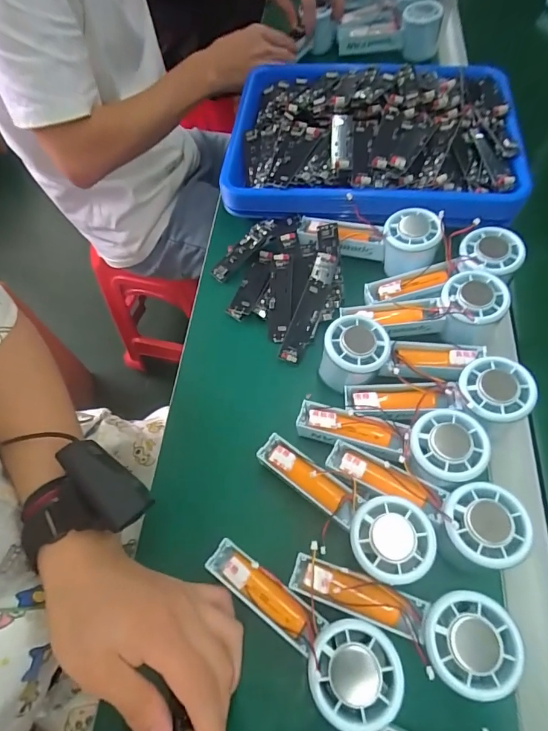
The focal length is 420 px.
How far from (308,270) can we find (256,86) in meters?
0.331

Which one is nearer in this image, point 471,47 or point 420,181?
point 420,181

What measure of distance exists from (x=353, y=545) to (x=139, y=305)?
1102mm

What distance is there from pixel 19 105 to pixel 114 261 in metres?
0.319

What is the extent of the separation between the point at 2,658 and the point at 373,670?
23.8 cm

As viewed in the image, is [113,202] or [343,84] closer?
[343,84]

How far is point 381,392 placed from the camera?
38.1 centimetres

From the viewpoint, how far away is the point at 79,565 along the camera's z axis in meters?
0.282

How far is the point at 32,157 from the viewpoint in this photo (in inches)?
23.70

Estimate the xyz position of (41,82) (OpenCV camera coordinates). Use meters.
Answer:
(-0.264, -0.321, 0.476)

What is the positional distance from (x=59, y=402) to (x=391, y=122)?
0.471 m

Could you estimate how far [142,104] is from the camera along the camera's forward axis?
0.556 m

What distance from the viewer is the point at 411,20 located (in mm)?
666

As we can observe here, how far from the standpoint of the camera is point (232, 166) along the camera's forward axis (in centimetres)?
50.4

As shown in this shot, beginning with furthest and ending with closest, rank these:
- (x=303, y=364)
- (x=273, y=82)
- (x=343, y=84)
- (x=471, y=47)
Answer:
(x=471, y=47) > (x=273, y=82) > (x=343, y=84) > (x=303, y=364)

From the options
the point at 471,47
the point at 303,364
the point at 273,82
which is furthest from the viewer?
the point at 471,47

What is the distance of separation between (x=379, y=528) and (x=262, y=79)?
23.47 inches

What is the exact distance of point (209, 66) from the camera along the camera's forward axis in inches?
23.42

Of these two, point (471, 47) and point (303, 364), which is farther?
point (471, 47)

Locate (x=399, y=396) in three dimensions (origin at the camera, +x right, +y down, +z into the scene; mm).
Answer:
(114, 28, 379)

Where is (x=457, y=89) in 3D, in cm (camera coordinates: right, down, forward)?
(21.8, -32.8, 50.0)

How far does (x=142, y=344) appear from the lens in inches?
44.19

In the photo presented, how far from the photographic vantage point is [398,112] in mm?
494
